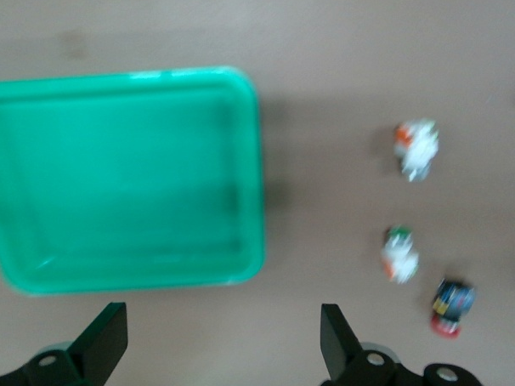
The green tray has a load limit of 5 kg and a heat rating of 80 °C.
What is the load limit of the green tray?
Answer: The load limit of the green tray is 5 kg.
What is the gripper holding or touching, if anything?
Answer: Nothing that can be seen
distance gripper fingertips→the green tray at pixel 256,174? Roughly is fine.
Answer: 23 centimeters
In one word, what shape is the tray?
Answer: Rectangular
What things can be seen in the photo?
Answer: There is a green tray, two small whitish items with orange parts, a small dark item with a red end, and two black gripper fingers on a grey-beige surface.
